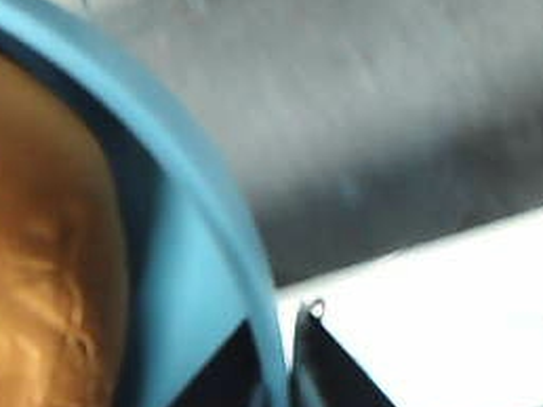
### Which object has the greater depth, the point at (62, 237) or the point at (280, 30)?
the point at (280, 30)

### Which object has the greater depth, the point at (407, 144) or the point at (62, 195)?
the point at (407, 144)

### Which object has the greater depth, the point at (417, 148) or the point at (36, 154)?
the point at (417, 148)

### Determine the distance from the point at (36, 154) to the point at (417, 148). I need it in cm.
roughly 16.1 centimetres

